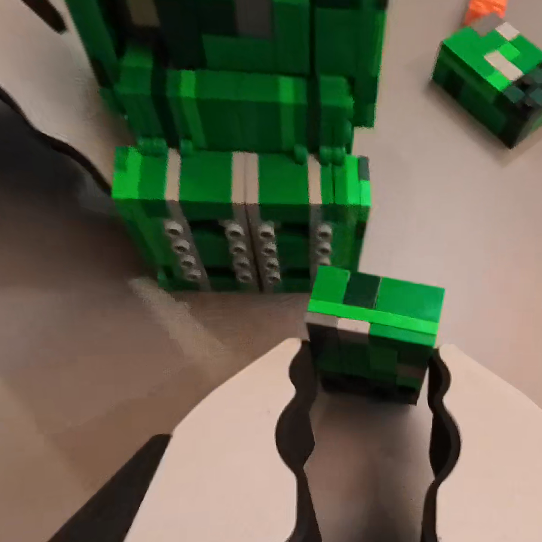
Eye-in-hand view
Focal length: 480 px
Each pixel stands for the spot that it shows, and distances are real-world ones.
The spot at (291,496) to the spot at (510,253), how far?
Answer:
144 millimetres
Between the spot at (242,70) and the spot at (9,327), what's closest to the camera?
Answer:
the spot at (242,70)
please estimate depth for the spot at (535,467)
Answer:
72 millimetres
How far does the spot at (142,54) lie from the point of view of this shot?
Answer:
136 millimetres
